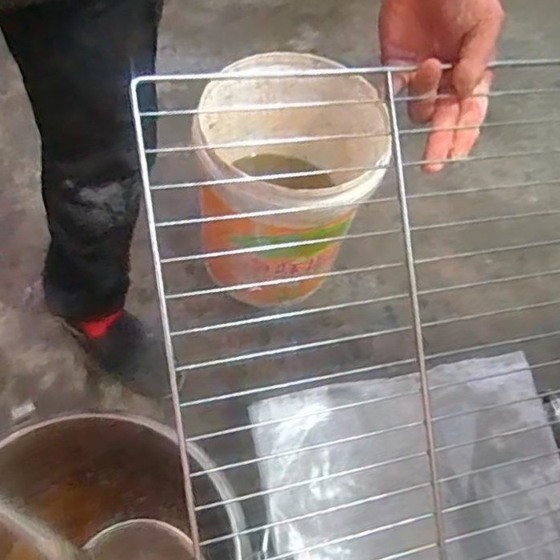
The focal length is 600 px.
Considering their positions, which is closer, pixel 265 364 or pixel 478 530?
pixel 478 530

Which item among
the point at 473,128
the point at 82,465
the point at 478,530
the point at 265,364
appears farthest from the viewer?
the point at 265,364

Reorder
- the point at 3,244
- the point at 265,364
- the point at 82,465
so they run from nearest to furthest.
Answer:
the point at 82,465
the point at 265,364
the point at 3,244

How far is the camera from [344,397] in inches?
29.81

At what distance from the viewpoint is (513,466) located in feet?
2.456

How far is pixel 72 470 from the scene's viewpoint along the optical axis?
0.785 m

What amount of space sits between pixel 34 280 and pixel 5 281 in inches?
2.10

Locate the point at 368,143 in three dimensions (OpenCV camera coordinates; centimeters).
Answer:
(13.6, -21.6, 100.2)

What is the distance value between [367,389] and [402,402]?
0.045 metres

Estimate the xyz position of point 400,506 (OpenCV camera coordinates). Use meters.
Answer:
(0.134, 0.260, 0.685)

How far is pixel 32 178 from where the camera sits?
1.276m

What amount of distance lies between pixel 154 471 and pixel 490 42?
2.101 feet

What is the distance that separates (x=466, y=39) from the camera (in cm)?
48.0

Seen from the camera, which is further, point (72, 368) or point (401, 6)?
point (72, 368)

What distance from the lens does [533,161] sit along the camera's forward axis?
151.4cm

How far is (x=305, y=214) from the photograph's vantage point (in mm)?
904

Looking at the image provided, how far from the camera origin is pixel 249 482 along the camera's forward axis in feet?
2.305

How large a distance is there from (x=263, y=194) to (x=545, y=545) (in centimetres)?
55.9

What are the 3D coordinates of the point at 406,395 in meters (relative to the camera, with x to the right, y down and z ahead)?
(0.151, 0.145, 0.752)

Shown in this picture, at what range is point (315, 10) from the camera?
70.11 inches

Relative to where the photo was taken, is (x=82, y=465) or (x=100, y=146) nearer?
(x=100, y=146)

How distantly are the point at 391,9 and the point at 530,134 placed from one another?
115.1 centimetres

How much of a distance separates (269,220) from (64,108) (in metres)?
0.345
